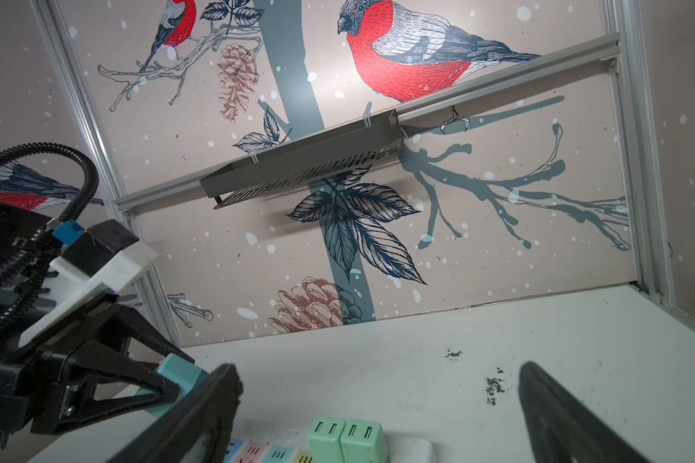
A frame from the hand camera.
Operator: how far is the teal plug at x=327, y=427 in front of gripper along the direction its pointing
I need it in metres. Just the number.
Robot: 0.115
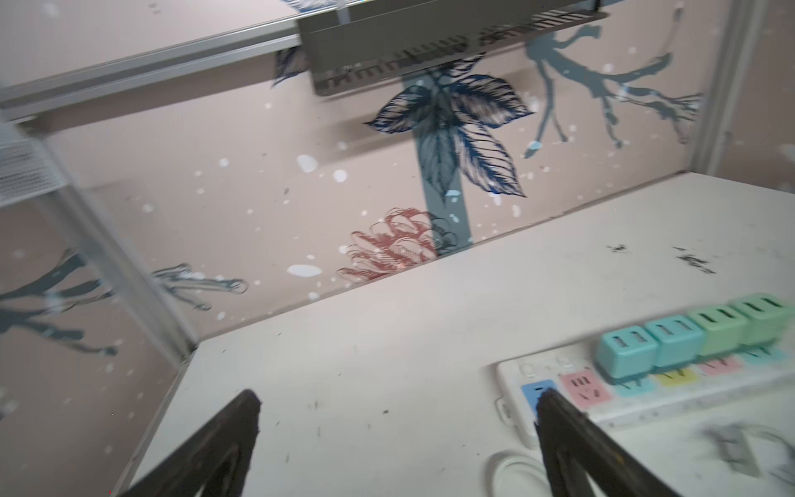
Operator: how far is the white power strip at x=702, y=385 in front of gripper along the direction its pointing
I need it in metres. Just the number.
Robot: 0.113
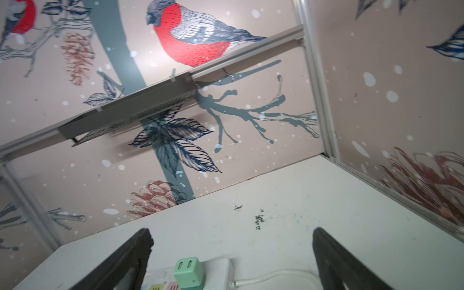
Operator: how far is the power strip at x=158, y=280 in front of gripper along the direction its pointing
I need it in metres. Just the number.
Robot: 0.114
